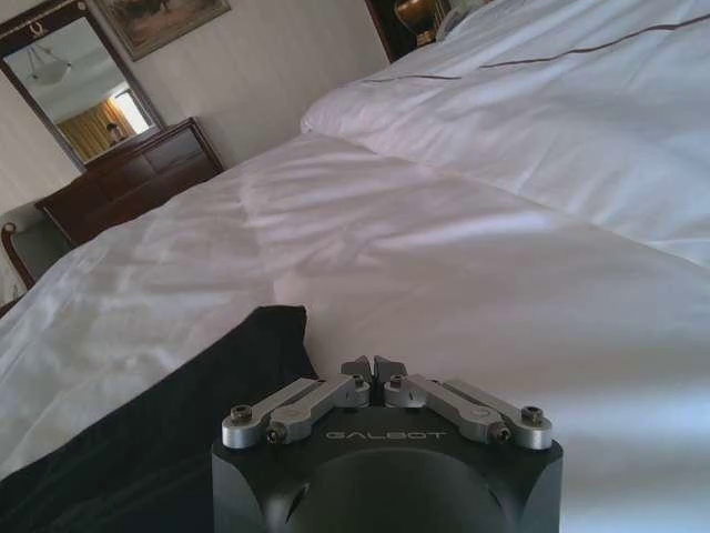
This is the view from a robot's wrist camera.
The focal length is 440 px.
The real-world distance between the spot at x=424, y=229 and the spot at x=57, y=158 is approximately 3.61 meters.
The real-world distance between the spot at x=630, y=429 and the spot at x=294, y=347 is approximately 0.20 meters.
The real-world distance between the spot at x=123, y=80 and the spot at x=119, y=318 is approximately 3.12 meters.
